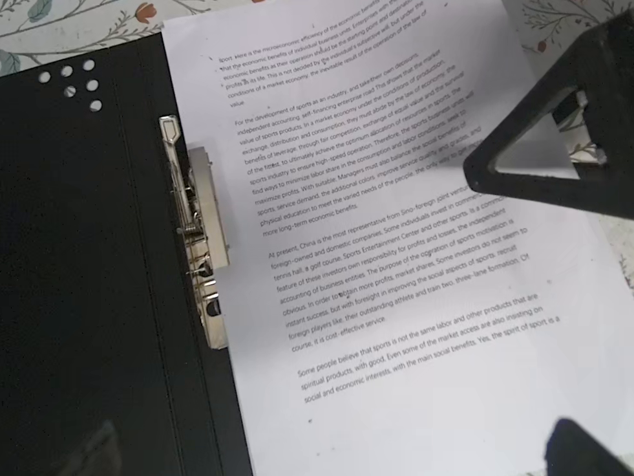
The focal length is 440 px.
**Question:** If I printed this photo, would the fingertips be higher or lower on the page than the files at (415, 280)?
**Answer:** lower

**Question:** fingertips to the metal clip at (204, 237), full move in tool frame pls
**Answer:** left 71 millimeters, then down 47 millimeters, then forward 158 millimeters

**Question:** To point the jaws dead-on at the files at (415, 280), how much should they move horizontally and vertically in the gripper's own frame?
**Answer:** right 52 millimeters, then down 67 millimeters

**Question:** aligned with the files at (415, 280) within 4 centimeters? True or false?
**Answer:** false

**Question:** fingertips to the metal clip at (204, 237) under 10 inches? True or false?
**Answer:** true

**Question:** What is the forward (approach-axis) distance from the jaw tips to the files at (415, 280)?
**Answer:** 145 millimeters

